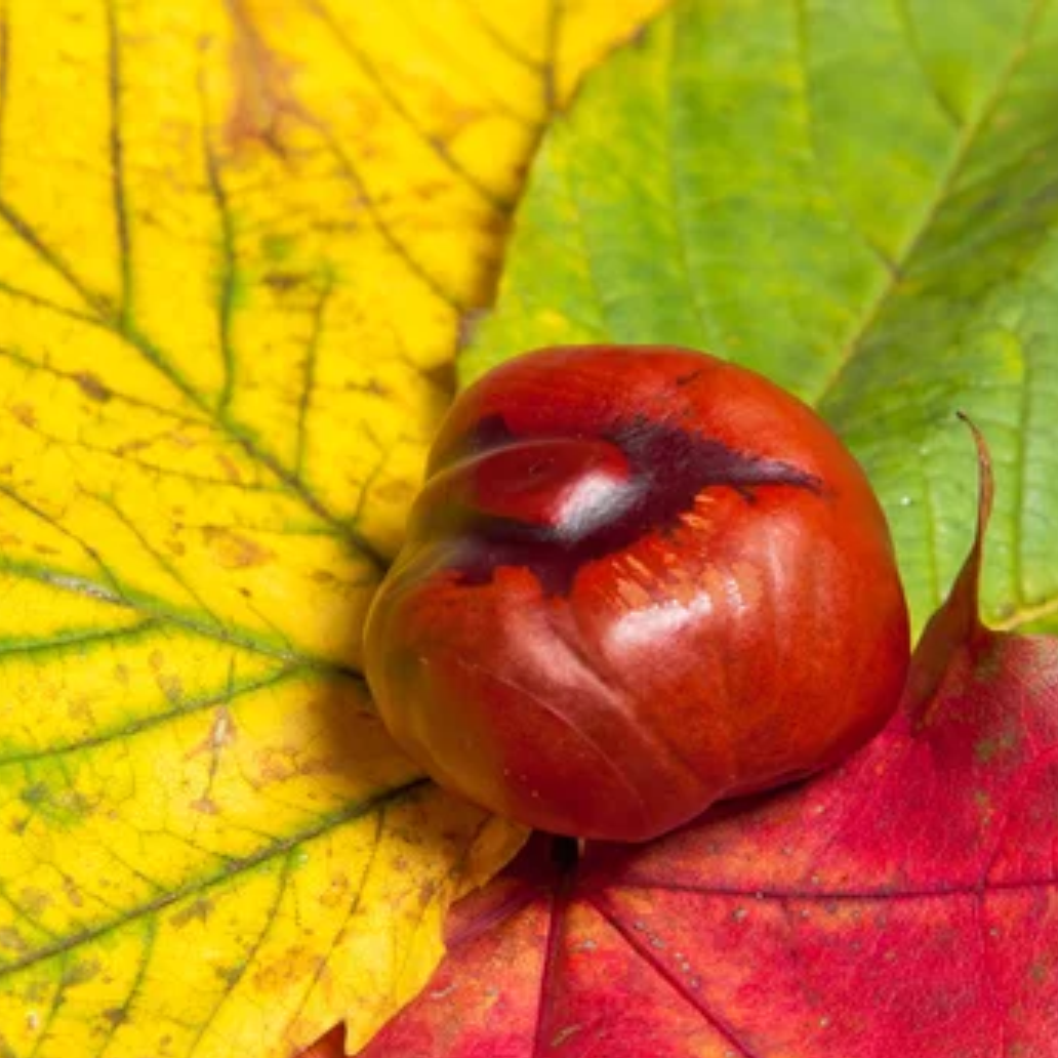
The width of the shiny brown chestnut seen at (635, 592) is 31 millimetres.
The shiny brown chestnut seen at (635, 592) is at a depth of 174 millimetres.
